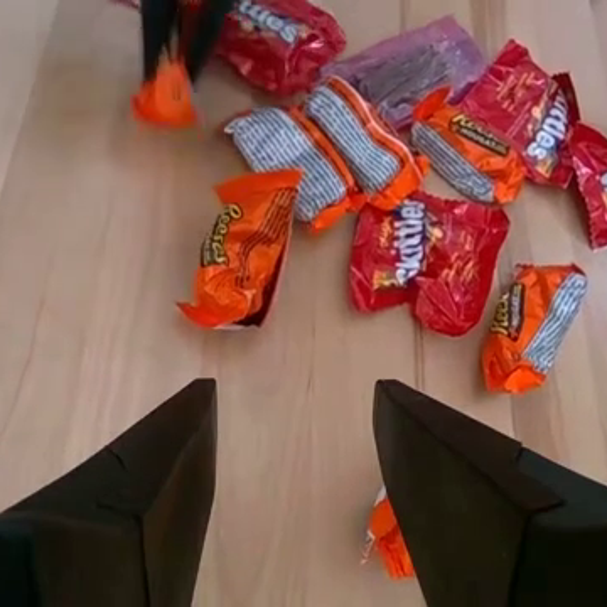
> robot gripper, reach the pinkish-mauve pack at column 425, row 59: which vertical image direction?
up
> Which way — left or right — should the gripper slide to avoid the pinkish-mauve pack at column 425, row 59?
left
